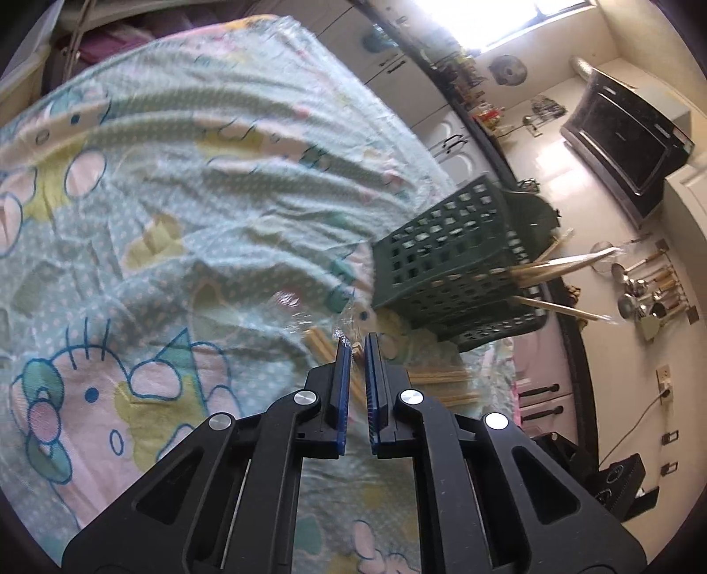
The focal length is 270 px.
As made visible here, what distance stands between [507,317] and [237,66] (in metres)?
0.371

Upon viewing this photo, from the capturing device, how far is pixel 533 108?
1.462 m

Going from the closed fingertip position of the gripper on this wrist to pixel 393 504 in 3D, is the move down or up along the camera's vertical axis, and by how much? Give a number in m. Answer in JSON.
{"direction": "down", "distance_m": 0.125}

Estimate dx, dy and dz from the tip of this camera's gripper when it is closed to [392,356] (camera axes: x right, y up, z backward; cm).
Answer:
(3.0, -2.3, -7.3)

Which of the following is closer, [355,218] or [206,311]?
[206,311]

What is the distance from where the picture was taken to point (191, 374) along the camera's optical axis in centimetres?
9.9

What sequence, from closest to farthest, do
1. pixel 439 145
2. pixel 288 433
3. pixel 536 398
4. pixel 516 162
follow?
1. pixel 288 433
2. pixel 536 398
3. pixel 439 145
4. pixel 516 162

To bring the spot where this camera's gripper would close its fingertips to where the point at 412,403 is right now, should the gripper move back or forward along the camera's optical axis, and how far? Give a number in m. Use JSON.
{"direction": "back", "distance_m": 0.055}

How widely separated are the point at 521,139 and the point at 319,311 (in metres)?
2.104

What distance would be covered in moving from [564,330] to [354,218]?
2.029 feet

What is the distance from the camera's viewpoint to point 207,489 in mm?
40

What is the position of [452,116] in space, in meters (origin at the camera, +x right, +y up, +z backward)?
(0.556, 0.924, -1.253)

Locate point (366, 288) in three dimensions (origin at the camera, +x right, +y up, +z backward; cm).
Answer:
(1.1, -0.5, -21.6)

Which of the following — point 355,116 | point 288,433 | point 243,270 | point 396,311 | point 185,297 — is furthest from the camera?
point 355,116

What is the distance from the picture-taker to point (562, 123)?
125.1 cm

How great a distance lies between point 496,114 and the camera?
146.1 centimetres

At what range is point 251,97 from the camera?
0.189 m

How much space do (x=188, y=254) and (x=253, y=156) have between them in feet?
0.314

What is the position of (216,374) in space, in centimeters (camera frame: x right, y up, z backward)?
(-6.2, -4.2, -10.8)

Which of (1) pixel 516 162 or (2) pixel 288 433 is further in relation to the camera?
(1) pixel 516 162

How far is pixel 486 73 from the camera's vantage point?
56.83 inches

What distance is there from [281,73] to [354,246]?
0.243 m

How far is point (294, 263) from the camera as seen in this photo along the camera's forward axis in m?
0.164

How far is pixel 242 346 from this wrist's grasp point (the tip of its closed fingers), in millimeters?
54

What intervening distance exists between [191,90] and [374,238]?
8.23 inches

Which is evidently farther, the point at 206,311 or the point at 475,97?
the point at 475,97

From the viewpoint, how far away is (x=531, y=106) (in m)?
1.487
